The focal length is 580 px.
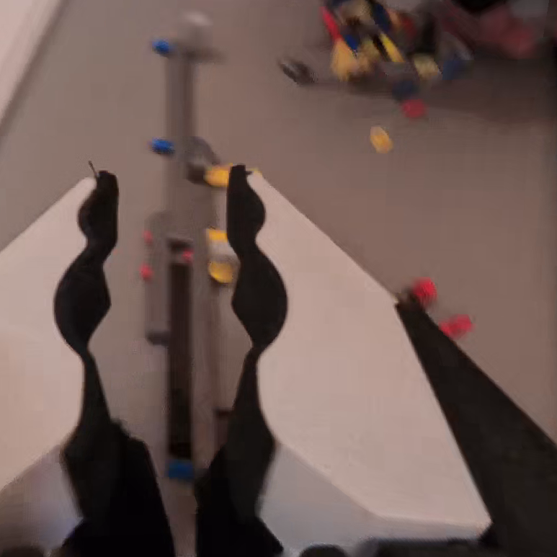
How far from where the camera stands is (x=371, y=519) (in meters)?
0.068

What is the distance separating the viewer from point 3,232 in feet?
0.704

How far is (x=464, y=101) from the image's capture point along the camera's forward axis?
0.315 m

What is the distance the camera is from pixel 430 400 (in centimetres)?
8.4

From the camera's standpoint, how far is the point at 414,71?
12.47 inches

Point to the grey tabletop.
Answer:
[349, 230]
